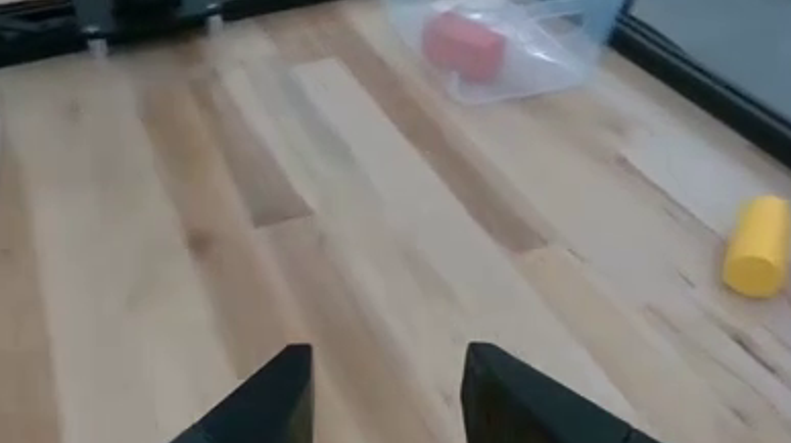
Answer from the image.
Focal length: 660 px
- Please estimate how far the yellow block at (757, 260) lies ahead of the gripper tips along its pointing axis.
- 9.6 inches
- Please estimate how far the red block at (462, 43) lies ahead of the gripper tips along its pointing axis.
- 16.6 inches
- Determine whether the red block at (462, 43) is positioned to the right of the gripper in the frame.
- Yes
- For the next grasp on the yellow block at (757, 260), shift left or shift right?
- Right
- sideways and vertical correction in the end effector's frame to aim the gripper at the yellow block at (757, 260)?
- 8.8 inches right, 2.7 inches down
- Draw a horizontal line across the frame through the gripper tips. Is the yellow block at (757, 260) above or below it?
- Above
